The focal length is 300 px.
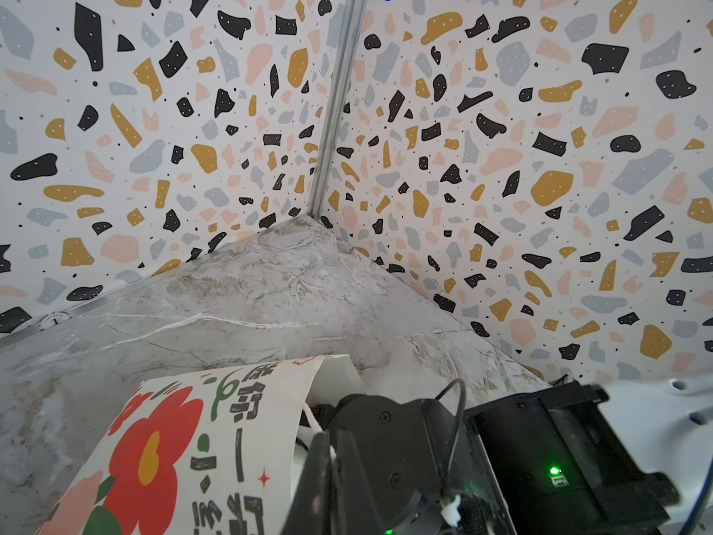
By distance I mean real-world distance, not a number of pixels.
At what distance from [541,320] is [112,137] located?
33.03 inches

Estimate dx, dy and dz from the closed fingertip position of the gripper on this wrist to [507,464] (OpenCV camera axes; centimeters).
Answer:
(9.6, 5.3, 8.5)

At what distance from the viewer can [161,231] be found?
533 millimetres

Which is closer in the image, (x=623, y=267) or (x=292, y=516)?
(x=292, y=516)

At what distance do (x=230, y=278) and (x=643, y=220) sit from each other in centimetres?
74.1

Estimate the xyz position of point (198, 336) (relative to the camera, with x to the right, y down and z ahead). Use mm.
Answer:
(-262, 108, 473)

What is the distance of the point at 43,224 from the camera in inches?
15.12

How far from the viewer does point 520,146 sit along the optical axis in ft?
1.957

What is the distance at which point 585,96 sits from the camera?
0.532 metres

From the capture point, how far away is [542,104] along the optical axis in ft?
1.847

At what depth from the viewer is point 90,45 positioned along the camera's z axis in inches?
13.66

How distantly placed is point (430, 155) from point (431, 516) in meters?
0.654

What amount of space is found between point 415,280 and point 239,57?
0.587 metres

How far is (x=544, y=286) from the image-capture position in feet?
2.128

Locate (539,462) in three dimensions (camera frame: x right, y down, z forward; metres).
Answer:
(0.101, 0.101, 0.168)

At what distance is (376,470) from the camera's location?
13.7cm

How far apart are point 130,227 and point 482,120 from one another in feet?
2.204

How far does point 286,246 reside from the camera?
0.713 metres

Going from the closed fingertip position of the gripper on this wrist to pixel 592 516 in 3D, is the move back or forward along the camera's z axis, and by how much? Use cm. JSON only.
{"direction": "forward", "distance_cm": 5.7}

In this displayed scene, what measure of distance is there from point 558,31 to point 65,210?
796 millimetres

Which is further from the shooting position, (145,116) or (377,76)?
(377,76)

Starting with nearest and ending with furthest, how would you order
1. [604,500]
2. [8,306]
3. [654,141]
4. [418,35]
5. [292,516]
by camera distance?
[292,516]
[604,500]
[8,306]
[654,141]
[418,35]

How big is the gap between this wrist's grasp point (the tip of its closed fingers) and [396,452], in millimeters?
60

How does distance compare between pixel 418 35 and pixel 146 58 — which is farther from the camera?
pixel 418 35

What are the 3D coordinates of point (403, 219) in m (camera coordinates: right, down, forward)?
(0.114, -0.109, 0.766)

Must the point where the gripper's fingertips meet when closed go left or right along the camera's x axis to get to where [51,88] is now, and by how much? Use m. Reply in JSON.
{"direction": "left", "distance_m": 0.348}

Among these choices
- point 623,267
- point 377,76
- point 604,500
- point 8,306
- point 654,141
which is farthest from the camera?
point 377,76
